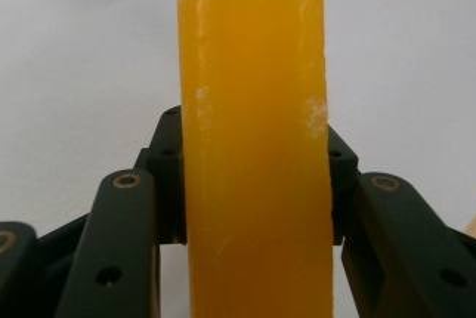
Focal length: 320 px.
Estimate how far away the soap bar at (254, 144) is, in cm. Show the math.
Real size ≈ 3.4 cm
Endpoints: (183, 148), (326, 142)
Size in pixels = √((326 − 183)² + (148 − 142)²) = 143 px
Distance = focal length × real size ÷ size in pixels = 320 × 3.4 ÷ 143 = 7.6 cm
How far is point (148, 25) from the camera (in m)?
0.188
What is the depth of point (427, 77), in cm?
19.9
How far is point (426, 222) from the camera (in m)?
0.063
